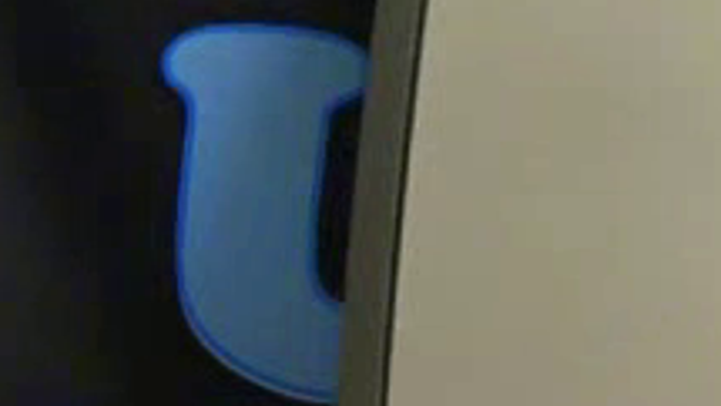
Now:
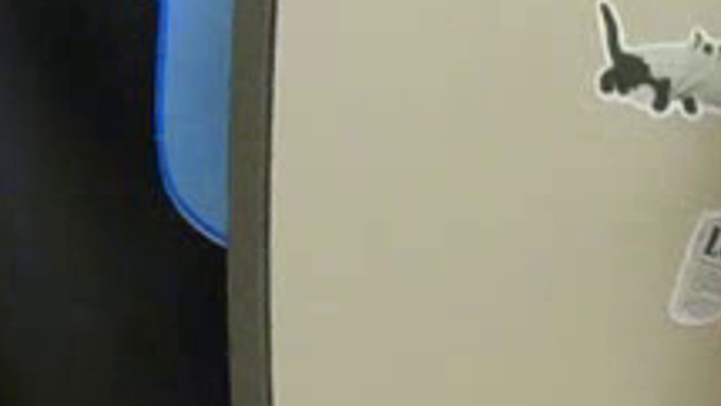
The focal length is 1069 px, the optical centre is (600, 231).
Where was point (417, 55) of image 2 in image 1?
[572, 195]
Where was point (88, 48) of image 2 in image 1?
[101, 152]
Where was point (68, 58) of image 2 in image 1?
[78, 161]
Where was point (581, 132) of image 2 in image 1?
out of view
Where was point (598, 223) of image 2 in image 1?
out of view
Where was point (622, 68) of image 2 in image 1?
out of view
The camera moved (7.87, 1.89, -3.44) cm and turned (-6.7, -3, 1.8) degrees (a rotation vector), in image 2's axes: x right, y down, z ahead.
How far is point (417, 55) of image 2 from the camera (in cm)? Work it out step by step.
In image 1: (572, 195)
Lens distortion: too large to triangulate
Depth by eye ≈ 40.0 cm
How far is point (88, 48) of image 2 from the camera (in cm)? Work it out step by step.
In image 1: (101, 152)
Lens distortion: too large to triangulate
Depth by eye ≈ 80.1 cm
